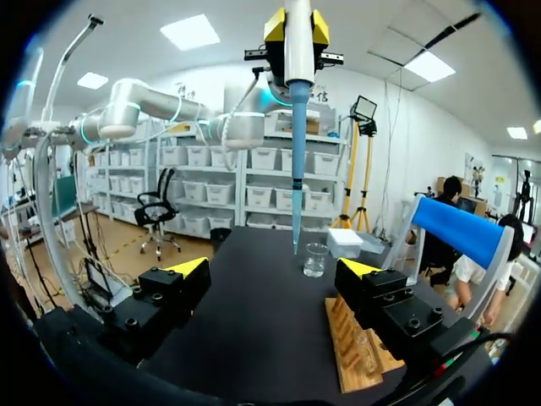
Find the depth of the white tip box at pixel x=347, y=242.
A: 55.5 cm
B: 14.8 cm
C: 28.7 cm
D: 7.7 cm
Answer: A
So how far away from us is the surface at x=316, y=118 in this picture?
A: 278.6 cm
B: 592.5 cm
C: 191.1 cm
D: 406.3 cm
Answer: C
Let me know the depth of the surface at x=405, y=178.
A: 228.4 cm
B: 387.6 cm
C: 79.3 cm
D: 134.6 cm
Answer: A
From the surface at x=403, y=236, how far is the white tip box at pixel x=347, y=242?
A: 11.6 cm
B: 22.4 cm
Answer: B
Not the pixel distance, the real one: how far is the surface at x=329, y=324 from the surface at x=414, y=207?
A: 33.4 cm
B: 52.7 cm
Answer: A
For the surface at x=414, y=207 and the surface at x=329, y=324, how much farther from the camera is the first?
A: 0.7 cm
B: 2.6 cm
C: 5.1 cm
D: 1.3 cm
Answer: C
